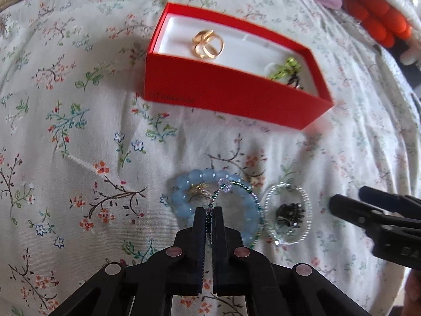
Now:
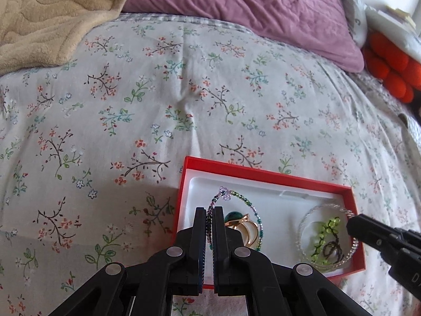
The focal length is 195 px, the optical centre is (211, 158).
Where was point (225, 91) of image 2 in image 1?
out of view
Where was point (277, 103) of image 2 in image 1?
[247, 3]
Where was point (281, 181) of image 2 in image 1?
[243, 25]
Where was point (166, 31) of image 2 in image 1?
out of view
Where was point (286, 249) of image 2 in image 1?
[251, 70]
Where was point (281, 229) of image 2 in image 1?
[245, 57]
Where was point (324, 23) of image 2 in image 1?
out of view
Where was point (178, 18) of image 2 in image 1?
out of view
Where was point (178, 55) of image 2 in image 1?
out of view
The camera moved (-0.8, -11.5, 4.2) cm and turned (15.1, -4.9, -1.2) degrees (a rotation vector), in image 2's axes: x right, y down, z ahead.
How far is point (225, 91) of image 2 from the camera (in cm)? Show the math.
Match in image 1: out of view, so can't triangulate
Depth ≈ 26.5 cm
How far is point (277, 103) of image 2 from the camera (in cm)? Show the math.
Match in image 1: (247, 3)
Lens distortion: too large to triangulate
Depth ≈ 28.6 cm
